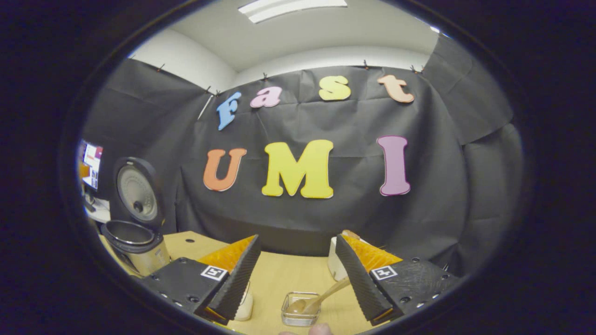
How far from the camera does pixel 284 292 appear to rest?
36.2cm

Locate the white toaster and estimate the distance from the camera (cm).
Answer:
[333,265], 48.3 cm

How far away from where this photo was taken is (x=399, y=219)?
545 mm

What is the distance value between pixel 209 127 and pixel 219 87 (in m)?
1.04

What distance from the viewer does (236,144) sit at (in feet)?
3.00

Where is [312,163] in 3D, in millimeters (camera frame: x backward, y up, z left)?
(-710, 95, -75)

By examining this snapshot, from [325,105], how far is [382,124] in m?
0.34

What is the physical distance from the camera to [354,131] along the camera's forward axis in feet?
2.20

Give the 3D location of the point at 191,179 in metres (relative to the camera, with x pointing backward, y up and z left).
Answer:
(-0.922, 0.016, 0.764)

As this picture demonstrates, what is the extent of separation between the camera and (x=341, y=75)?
78.3cm

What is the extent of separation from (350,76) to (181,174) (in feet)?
4.87

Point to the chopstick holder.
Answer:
[298, 316]

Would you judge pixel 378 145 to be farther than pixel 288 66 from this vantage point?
No

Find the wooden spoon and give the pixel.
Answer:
[336,287]

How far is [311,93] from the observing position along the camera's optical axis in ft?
2.67

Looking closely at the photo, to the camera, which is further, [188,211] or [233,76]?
[233,76]

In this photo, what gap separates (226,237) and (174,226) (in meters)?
0.55

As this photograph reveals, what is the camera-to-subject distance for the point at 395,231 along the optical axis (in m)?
0.55

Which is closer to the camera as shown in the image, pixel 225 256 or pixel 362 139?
pixel 225 256

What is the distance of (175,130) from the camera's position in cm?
86.6
